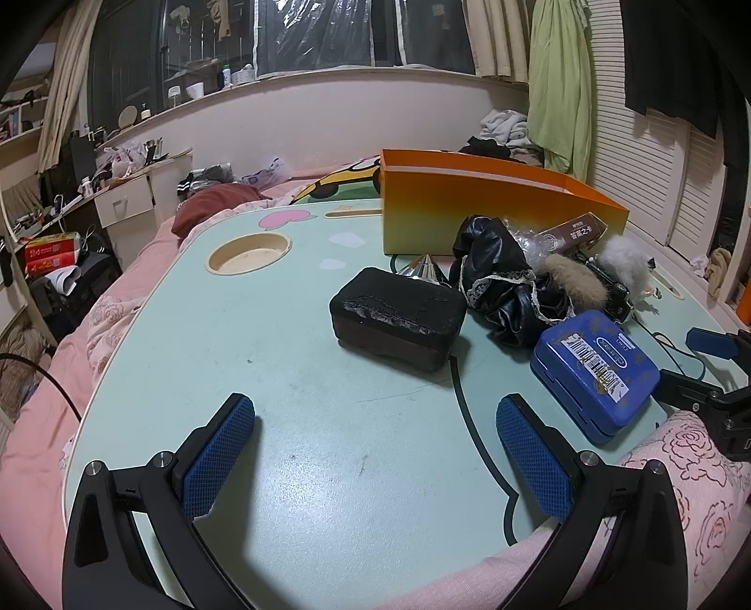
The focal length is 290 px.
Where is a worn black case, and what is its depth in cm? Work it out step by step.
Location: (399, 314)
Opposite edges: (334, 295), (457, 335)
Apparent size = sqrt((457 - 334)^2 + (335 - 295)^2) = 129 px
Real size ≈ 5.8 cm
Depth = focal length * real size / apparent size = 290 * 5.8 / 129 = 13.0 cm
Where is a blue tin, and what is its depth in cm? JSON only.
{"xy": [596, 366], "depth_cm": 9.9}
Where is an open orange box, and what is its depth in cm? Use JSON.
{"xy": [474, 206], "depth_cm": 17.9}
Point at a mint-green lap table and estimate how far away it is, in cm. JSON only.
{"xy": [281, 384], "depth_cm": 12.1}
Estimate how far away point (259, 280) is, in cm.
18.2
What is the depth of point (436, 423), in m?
0.107
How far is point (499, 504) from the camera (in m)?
0.079
